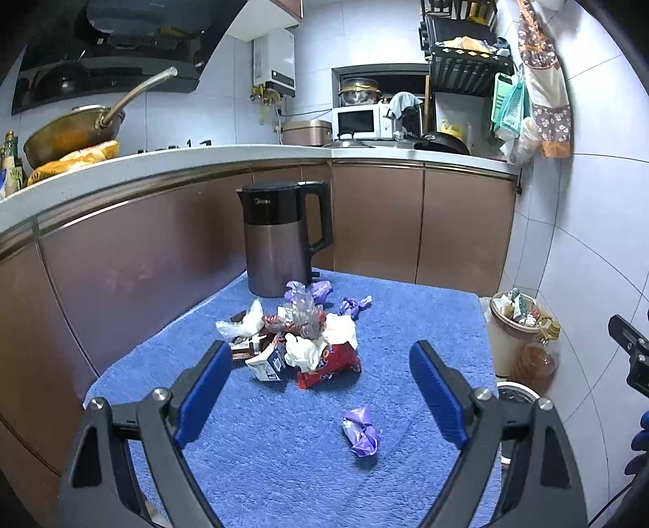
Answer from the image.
Could you estimate how far the point at (271,378) is from the camera?
=> The camera is 31.1 centimeters from the point at (271,378).
What's the distance from my viewpoint to the point at (362,178)?
=> That's 111.0 centimeters.
depth of the point at (256,85)
=> Roughly 120.1 centimeters from the viewpoint.
